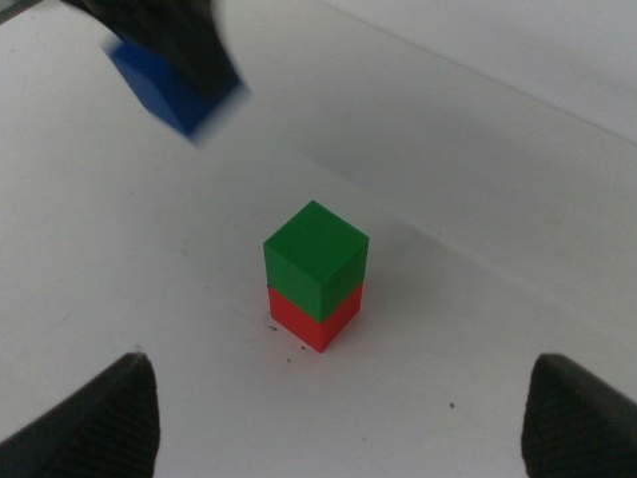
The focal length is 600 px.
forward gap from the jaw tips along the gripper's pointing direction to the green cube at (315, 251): 26 cm
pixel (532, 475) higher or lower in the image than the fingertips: lower
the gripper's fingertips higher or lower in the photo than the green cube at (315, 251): lower
